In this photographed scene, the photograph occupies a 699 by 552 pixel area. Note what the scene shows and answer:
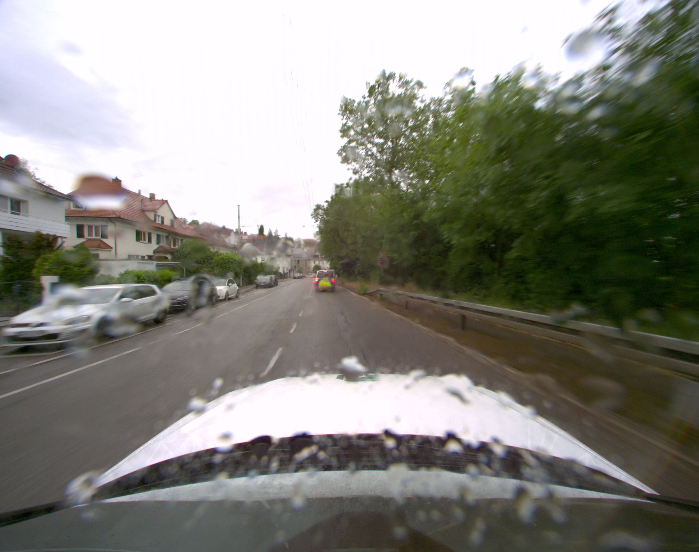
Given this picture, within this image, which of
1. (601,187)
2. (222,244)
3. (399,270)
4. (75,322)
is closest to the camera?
(601,187)

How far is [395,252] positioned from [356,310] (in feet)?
24.0

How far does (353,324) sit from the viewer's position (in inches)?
316

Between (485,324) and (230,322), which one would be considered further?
(230,322)

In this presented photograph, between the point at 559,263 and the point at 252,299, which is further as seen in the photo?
the point at 252,299

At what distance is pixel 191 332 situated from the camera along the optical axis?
739cm

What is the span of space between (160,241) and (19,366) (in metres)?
33.7

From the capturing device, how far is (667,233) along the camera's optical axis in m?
5.01

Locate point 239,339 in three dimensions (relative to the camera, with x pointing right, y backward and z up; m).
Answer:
(-2.88, -6.58, -1.62)

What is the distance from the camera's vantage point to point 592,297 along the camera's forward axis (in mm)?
6273

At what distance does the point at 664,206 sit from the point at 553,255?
2787mm

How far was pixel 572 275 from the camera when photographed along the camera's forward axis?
7113 millimetres

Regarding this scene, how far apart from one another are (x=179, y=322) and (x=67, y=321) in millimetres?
3327

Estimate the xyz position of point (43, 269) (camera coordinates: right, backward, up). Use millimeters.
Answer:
(-11791, -9914, 179)

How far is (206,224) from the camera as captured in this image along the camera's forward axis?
54.0 meters

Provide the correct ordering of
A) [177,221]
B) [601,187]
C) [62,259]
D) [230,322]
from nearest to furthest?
1. [601,187]
2. [230,322]
3. [62,259]
4. [177,221]

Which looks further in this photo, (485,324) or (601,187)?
(485,324)

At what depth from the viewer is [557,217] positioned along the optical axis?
5706mm

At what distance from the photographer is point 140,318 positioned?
8.26 m

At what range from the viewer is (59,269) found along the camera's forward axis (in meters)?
10.2

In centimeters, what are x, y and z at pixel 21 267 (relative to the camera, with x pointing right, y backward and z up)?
(-1488, -1169, 30)

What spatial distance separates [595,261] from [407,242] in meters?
8.64

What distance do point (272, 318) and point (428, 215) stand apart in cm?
712
